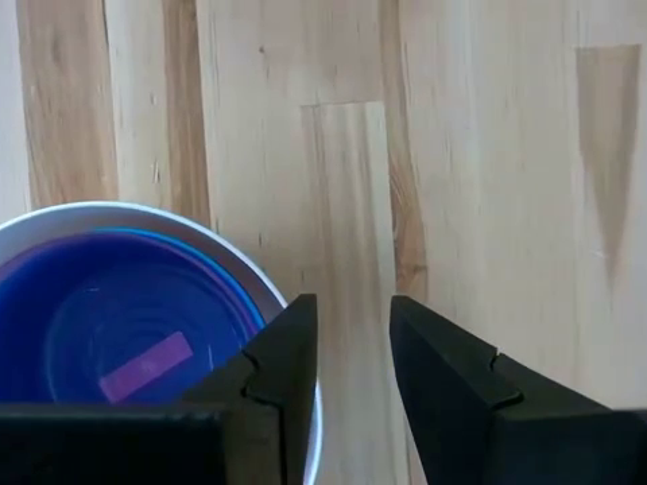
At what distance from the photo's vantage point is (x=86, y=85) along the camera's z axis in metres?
0.212

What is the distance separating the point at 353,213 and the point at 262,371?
153 millimetres

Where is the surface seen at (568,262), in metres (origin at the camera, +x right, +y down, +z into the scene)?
(0.120, 0.010, 0.215)

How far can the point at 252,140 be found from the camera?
0.213 meters

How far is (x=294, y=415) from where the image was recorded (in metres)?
0.070

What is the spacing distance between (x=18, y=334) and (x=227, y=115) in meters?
0.135

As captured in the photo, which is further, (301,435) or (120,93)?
(120,93)

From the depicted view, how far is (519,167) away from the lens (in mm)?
215

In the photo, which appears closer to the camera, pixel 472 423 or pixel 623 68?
pixel 472 423

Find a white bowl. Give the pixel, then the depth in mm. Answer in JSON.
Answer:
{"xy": [95, 213], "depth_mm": 157}

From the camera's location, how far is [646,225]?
215 mm

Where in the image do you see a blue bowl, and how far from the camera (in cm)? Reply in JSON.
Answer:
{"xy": [82, 336], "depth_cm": 19.5}

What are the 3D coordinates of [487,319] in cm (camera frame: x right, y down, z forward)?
(8.0, 3.8, 21.4)

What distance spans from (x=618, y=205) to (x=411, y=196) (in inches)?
3.99

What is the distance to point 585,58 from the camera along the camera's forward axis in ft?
0.706

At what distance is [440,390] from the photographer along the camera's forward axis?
7.4cm

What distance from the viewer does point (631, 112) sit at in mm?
215

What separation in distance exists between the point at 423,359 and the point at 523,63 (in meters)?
0.190
